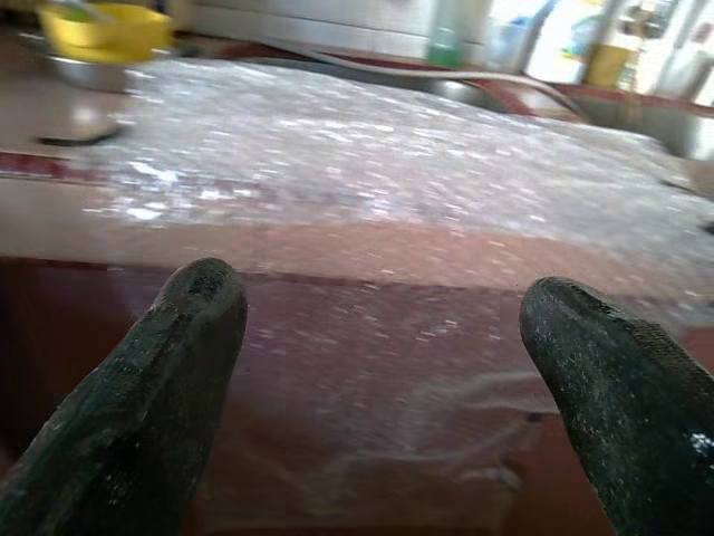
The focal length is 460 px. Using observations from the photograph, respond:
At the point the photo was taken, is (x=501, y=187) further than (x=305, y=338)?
No

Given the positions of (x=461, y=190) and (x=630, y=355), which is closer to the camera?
(x=630, y=355)

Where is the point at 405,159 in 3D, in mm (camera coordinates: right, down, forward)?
(34, -77, 324)

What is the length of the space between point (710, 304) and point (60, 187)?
49.2 cm

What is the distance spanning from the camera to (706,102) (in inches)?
32.75

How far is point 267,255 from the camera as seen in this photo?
317 millimetres

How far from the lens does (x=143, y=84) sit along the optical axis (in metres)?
0.360

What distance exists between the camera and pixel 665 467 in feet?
0.198

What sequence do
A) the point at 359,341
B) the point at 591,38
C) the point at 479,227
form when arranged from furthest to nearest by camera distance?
the point at 591,38 → the point at 359,341 → the point at 479,227

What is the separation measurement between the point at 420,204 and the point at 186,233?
0.158m

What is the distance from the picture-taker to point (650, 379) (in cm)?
6.3

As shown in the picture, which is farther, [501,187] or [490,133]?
[490,133]

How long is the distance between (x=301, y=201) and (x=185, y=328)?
0.749 ft

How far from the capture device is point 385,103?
0.390 meters

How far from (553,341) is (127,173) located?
0.283 meters

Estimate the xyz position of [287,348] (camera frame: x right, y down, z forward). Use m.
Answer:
(-0.065, 0.075, 0.406)

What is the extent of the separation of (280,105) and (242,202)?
11.0cm

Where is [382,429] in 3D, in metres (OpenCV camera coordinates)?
(0.026, 0.183, 0.500)

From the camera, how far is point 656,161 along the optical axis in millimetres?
415

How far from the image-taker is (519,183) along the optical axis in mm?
329

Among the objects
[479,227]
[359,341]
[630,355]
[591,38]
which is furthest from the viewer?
[591,38]

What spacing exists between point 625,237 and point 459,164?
131 millimetres

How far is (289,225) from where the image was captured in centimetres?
30.0
